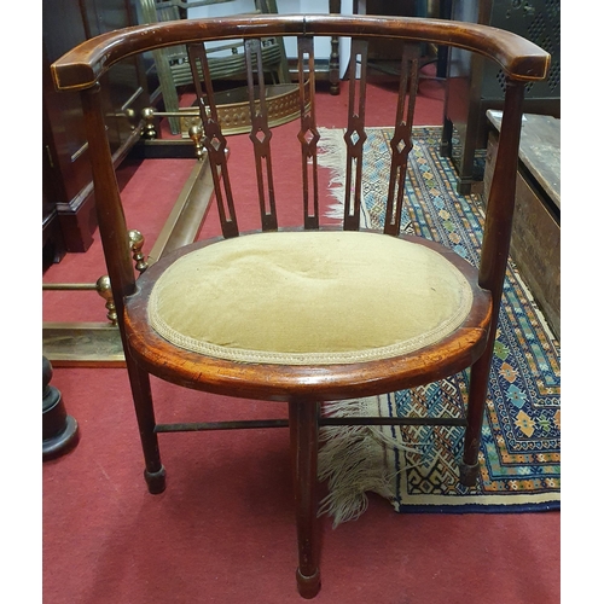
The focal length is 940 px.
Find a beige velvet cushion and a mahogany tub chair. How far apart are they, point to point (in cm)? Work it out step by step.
Beige velvet cushion: pixel (308, 298), depth: about 111.0 cm
Mahogany tub chair: pixel (313, 266), depth: about 118.5 cm
Gap across the image: about 4.2 cm
Depth gap = 118.5 - 111.0 = 7.5 cm
Total distance = sqrt(gap across the image^2 + depth gap^2) = sqrt(4.2^2 + 7.5^2) = 8.6 cm
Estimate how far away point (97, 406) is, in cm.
162.4
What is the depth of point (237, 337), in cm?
108.1
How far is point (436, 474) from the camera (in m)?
1.456
